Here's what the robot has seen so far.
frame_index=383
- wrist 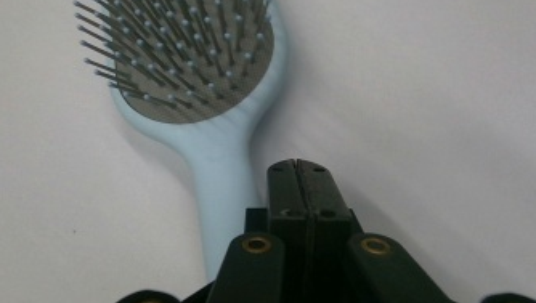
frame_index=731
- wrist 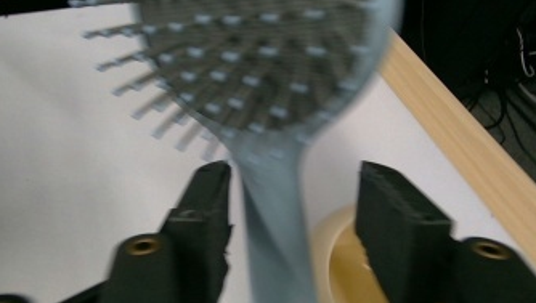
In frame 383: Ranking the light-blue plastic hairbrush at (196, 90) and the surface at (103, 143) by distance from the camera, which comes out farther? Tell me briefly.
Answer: The surface at (103, 143) is further.
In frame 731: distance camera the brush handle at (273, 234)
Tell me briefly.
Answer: I'd estimate 0.092 m.
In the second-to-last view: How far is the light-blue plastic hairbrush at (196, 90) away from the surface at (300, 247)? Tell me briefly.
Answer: They're about 0.052 m apart.
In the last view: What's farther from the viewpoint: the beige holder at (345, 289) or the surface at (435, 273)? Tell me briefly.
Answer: It's the beige holder at (345, 289).
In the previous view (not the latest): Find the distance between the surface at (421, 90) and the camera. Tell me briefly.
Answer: Around 0.141 m.
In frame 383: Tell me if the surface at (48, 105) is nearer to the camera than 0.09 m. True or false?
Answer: False.
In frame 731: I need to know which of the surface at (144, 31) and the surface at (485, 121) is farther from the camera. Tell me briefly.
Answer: The surface at (485, 121) is the farther one.
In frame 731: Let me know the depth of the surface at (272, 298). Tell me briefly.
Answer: About 0.090 m from the camera.
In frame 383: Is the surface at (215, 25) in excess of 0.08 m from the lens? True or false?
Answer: True.
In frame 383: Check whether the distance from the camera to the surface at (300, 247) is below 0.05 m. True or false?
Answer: False.
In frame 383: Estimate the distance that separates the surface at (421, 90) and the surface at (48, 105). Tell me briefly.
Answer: I'd say 0.154 m.
